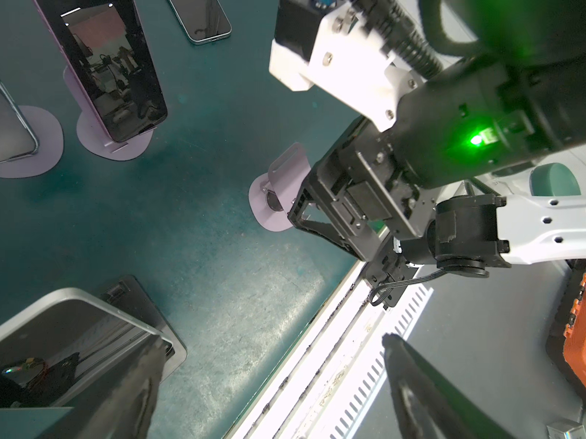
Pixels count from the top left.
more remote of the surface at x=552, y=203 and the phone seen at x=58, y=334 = surface at x=552, y=203
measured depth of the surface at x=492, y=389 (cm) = 44.5
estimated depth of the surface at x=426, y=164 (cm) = 13.9
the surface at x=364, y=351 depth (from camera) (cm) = 37.2
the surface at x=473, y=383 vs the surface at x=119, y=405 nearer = surface at x=119, y=405
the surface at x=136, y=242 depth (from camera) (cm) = 28.4
